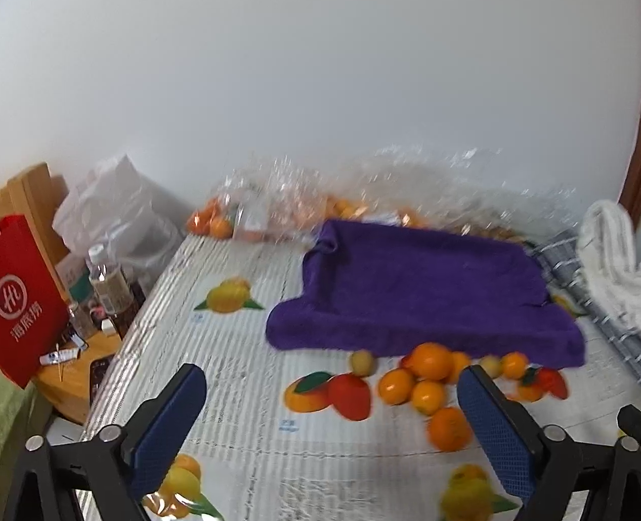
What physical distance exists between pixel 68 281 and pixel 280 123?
555 millimetres

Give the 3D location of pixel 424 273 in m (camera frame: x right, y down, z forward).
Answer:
(0.147, 0.017, 0.422)

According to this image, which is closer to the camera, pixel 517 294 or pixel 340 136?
pixel 517 294

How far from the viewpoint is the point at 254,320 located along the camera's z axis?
1.149ft

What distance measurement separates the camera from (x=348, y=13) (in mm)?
393

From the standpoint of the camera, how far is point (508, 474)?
0.198ft

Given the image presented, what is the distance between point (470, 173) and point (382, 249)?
207 millimetres

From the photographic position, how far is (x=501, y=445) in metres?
0.068

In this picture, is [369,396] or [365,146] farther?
[365,146]

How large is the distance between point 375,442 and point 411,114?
1.626ft

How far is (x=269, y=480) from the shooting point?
7.93 inches

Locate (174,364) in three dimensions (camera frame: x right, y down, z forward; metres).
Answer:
(-0.155, 0.107, 0.289)

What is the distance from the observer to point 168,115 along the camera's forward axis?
19.96 inches

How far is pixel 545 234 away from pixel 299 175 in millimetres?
471

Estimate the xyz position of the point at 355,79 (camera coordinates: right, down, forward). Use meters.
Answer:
(0.056, -0.306, 0.459)

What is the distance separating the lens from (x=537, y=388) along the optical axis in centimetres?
26.5

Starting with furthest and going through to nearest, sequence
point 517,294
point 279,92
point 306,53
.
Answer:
point 279,92 > point 306,53 > point 517,294

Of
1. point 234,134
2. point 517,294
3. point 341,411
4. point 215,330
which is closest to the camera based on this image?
point 341,411

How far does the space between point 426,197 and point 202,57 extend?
0.471m

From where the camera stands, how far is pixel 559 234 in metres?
0.456

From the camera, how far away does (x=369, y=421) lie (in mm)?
251

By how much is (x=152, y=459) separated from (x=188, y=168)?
60.3cm

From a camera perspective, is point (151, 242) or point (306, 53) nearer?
point (306, 53)
